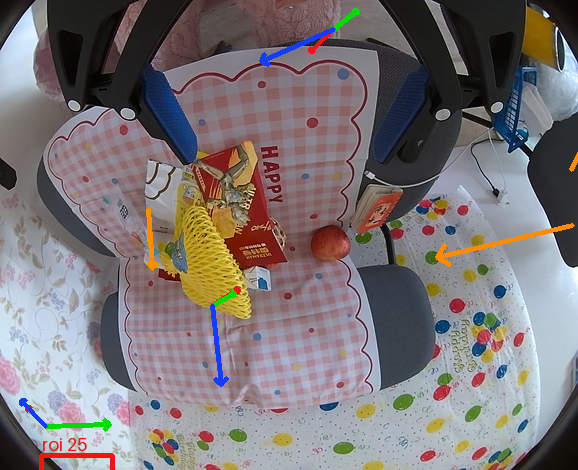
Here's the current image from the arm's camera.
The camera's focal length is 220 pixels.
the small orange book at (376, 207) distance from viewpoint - 375 mm
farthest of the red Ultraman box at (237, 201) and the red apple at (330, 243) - the red apple
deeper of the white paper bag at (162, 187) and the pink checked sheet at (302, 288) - the pink checked sheet
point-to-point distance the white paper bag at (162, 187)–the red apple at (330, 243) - 319 mm
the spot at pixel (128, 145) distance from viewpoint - 245 mm
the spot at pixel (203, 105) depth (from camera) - 226 mm
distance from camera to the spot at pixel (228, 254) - 284 mm
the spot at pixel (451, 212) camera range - 619 mm
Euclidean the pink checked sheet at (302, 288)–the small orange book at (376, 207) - 210 mm
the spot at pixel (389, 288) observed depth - 417 mm
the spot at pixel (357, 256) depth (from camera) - 633 mm
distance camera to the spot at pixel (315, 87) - 229 mm
